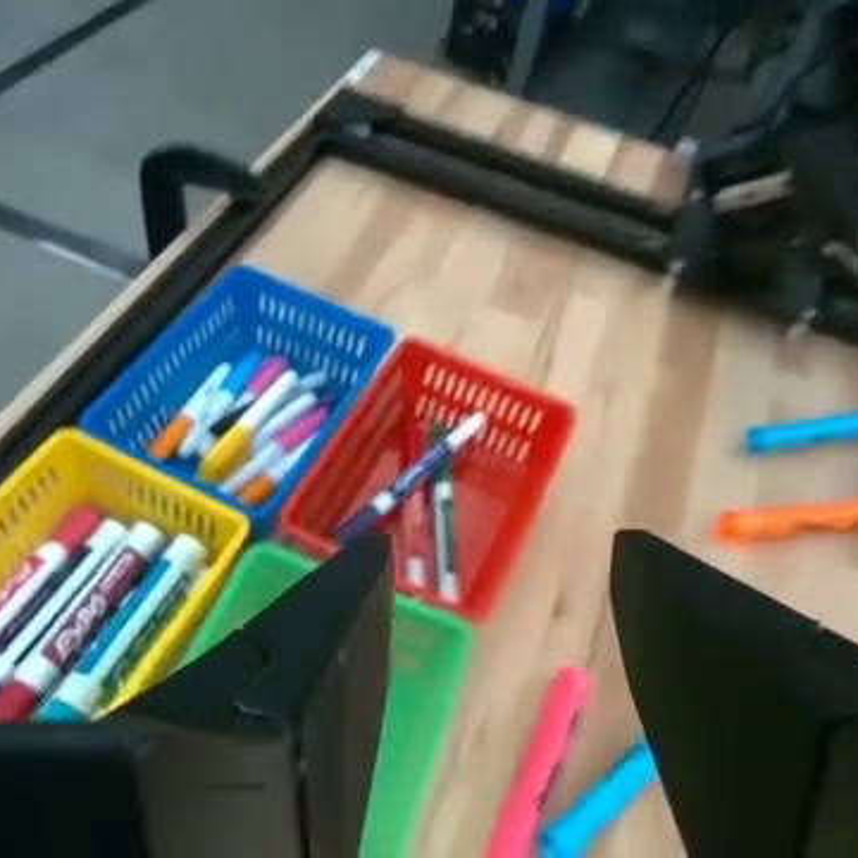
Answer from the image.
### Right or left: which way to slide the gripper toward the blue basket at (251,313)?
left

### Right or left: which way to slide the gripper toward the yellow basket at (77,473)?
left

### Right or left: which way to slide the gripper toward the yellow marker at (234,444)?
left

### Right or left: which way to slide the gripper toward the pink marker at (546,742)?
right

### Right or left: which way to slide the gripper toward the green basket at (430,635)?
left

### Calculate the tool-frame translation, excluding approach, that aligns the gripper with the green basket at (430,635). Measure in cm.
left: 1.5 cm; down: 15.7 cm

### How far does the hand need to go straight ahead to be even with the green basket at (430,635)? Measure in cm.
approx. 21.4 cm

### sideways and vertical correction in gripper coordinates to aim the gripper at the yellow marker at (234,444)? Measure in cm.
left: 12.5 cm; down: 9.6 cm

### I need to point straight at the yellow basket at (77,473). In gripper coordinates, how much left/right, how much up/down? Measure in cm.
left: 19.9 cm; down: 9.9 cm

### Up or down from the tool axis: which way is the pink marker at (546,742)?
down

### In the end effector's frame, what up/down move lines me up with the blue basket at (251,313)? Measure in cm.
down: 4.0 cm

